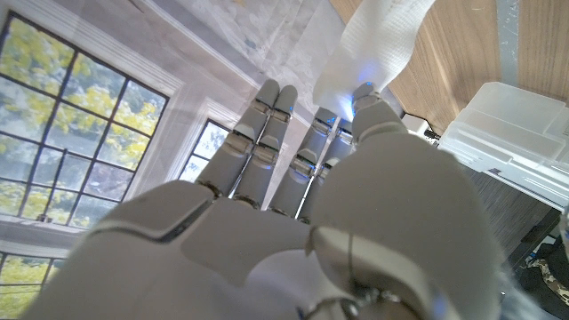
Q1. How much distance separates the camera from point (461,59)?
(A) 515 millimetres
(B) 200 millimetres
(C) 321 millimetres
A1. (C) 321 millimetres

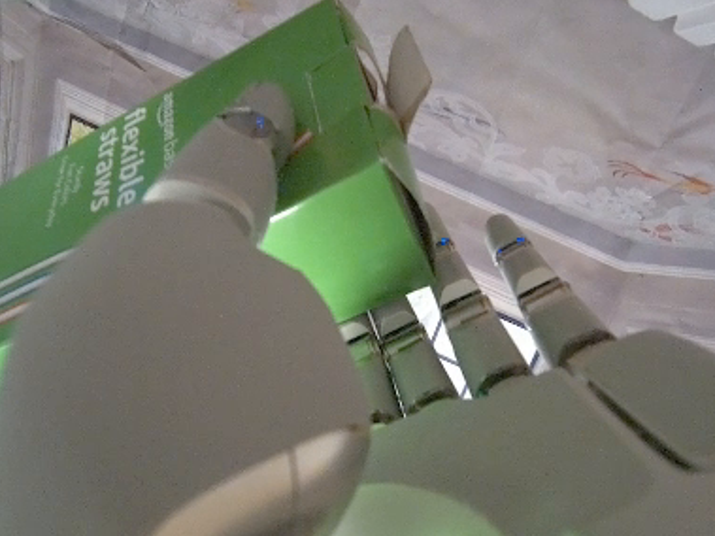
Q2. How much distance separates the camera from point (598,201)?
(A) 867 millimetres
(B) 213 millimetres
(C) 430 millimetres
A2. (C) 430 millimetres

